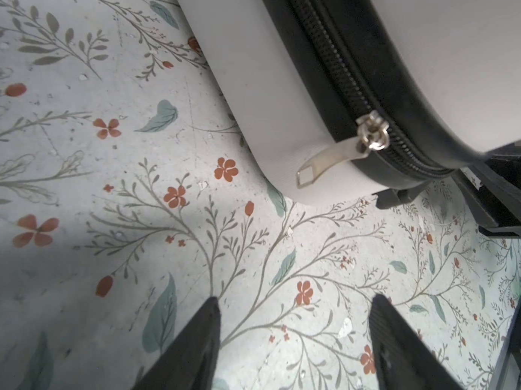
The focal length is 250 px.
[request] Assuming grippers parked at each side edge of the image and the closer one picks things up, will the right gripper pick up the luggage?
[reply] yes
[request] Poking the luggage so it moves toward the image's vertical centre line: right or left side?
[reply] right
